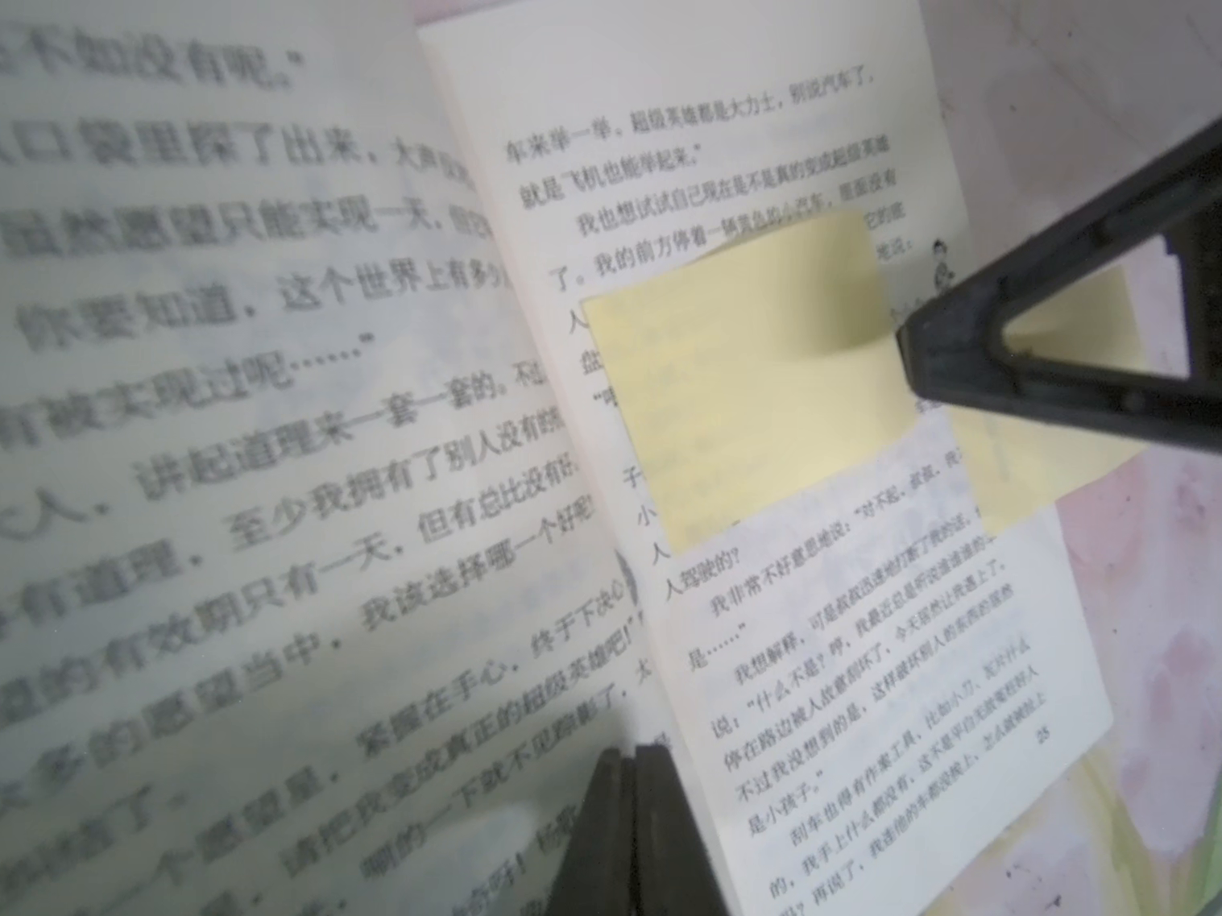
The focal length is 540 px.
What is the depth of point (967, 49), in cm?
15.9
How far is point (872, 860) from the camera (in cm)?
12.7
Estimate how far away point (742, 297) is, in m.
0.120
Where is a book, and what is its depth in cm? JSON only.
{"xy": [286, 595], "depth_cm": 7.1}
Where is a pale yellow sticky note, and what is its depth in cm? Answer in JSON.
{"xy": [748, 347], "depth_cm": 11.4}
